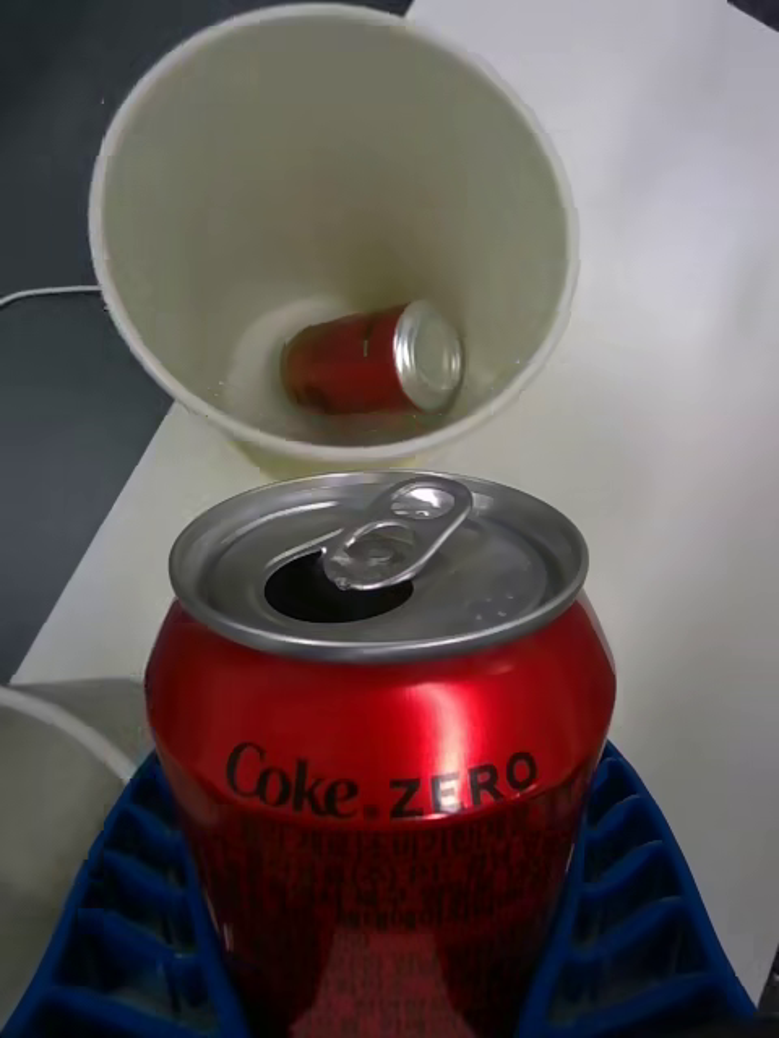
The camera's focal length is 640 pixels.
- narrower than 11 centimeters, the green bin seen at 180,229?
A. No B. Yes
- A
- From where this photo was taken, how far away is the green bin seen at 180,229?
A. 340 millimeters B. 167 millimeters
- A
